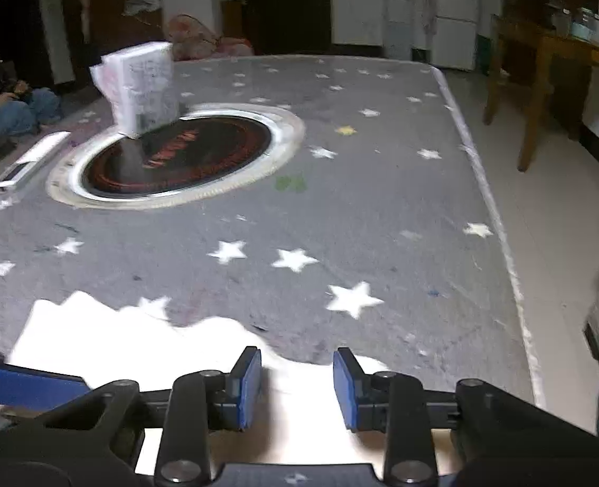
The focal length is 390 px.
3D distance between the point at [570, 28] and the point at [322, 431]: 2.78 m
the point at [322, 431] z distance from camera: 0.16 m
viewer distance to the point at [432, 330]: 0.21 m
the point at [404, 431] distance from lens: 0.07 m
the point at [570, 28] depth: 1.78 m
